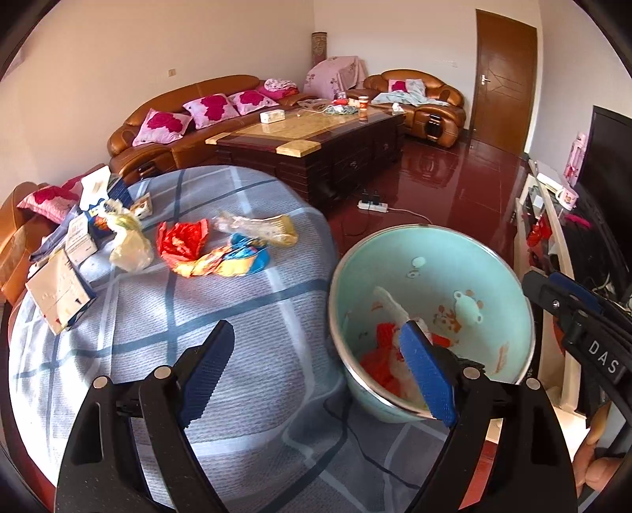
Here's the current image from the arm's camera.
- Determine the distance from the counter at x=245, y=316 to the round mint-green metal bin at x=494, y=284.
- about 11 inches
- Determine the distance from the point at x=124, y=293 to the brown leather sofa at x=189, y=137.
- about 79 inches
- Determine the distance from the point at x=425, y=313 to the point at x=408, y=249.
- about 5 inches
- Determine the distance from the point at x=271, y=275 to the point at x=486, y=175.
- about 94 inches
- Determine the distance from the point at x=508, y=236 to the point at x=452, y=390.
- about 63 inches
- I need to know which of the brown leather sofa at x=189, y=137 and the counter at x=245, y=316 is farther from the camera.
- the brown leather sofa
